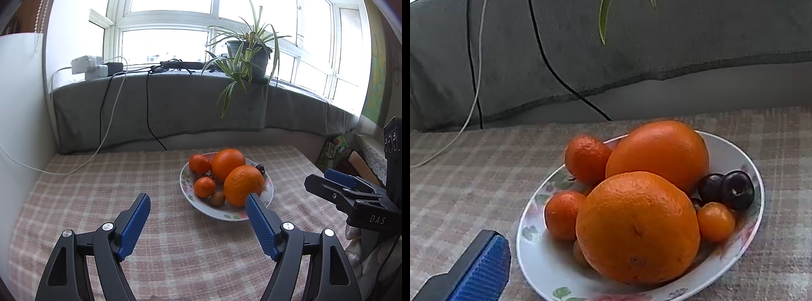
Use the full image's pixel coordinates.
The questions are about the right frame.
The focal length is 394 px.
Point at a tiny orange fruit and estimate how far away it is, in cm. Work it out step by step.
Position in the image: (717, 223)
Endpoints: (716, 203), (716, 244)
Apparent size = 244 - 203 = 41 px
True size ≈ 2.6 cm
Distance = focal length * true size / apparent size = 394 * 2.6 / 41 = 25.0 cm
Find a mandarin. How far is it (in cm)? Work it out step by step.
Position in the image: (587, 159)
Endpoints: (579, 182), (592, 137)
Apparent size = sqrt((592 - 579)^2 + (182 - 137)^2) = 47 px
True size ≈ 3.7 cm
Distance = focal length * true size / apparent size = 394 * 3.7 / 47 = 31.0 cm
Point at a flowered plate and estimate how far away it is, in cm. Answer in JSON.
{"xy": [558, 293], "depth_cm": 22.2}
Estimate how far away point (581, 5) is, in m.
0.413
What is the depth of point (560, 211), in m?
0.265
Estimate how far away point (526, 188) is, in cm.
37.2
